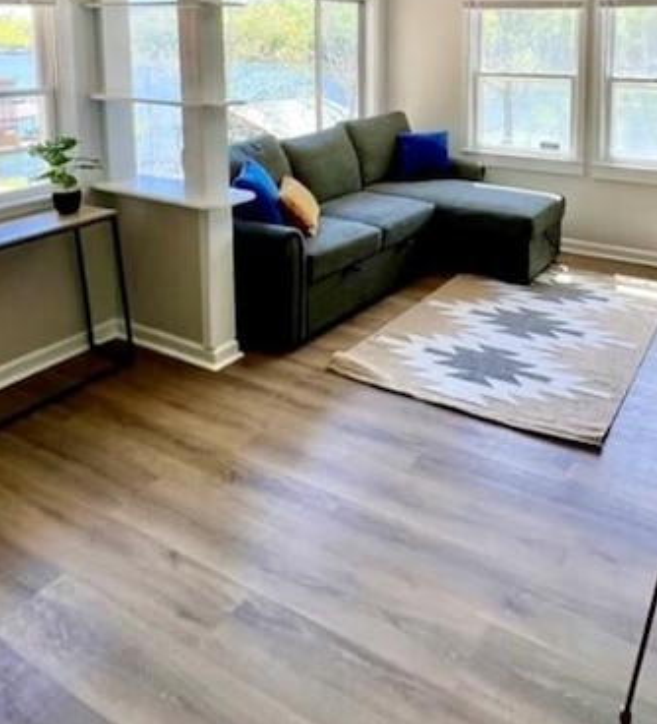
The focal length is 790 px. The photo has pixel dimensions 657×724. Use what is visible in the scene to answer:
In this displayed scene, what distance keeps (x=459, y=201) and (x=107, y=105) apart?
7.14 feet

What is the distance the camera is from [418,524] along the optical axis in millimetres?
2646

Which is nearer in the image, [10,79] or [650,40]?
[10,79]

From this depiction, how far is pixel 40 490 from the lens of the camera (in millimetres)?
2986

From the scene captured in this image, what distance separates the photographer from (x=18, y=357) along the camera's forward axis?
3885 millimetres

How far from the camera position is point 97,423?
3.43m

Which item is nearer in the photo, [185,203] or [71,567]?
[71,567]

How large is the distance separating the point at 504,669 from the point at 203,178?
2.50m

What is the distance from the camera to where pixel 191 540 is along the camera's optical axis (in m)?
2.65

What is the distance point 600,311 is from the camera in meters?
4.32

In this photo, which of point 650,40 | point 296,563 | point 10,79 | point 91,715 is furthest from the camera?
point 650,40

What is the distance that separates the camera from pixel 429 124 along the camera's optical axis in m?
6.05

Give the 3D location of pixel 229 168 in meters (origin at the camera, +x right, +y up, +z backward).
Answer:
(-0.50, 1.00, -4.05)

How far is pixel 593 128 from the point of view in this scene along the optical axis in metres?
5.23

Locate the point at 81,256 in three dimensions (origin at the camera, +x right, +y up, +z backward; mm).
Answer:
(-1173, 526, -3986)

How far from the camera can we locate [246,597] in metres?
2.38

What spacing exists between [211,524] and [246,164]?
86.1 inches

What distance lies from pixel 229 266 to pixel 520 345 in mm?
1484

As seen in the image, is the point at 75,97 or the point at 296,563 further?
the point at 75,97

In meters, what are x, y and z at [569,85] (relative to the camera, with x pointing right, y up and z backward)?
(1.70, 1.96, -5.26)

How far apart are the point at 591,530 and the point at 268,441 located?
1280 millimetres

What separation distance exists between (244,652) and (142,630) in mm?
298

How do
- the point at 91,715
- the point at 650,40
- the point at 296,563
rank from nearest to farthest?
the point at 91,715 → the point at 296,563 → the point at 650,40
